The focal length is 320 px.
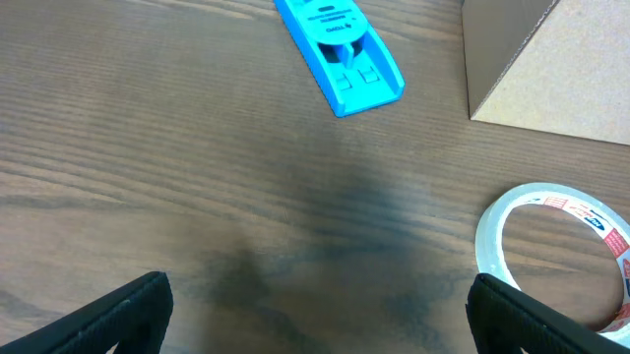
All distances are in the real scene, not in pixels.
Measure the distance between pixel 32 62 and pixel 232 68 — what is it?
0.485ft

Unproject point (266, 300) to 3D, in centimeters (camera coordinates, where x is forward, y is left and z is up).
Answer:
(16.6, 2.7, -6.4)

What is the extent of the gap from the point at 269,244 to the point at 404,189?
0.09m

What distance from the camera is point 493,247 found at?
6.77 inches

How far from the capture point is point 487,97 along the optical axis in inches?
8.23

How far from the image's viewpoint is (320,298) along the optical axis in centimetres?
16.8

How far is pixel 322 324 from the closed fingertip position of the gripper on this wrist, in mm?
79

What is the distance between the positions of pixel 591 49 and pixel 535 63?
0.079 feet

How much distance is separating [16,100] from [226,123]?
14.7 cm

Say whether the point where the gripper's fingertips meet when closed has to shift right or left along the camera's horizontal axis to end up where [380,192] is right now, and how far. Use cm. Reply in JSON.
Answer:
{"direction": "right", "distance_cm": 4.0}

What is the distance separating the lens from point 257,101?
22.8cm

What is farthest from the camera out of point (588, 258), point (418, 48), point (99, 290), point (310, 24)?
point (418, 48)

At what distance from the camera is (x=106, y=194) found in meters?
0.19

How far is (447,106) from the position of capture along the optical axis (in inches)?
9.25

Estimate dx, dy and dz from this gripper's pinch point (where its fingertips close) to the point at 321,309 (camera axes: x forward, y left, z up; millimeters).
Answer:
(70, -3, -35)

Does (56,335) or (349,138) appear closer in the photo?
(56,335)

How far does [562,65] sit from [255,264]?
0.20m

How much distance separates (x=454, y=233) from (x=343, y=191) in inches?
2.77

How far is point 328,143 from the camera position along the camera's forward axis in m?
0.21

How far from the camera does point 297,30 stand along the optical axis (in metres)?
0.24

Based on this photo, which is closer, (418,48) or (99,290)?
(99,290)

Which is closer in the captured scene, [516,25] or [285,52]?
[516,25]

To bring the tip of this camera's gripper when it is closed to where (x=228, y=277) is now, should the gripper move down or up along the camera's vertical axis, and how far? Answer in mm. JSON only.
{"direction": "down", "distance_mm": 20}

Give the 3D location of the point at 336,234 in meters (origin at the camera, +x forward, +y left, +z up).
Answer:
(0.185, -0.011, -0.033)

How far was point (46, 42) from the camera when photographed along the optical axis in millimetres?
246

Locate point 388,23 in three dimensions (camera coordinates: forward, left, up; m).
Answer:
(0.277, -0.062, 0.135)

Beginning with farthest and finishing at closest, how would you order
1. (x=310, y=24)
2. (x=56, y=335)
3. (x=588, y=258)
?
(x=310, y=24) → (x=588, y=258) → (x=56, y=335)
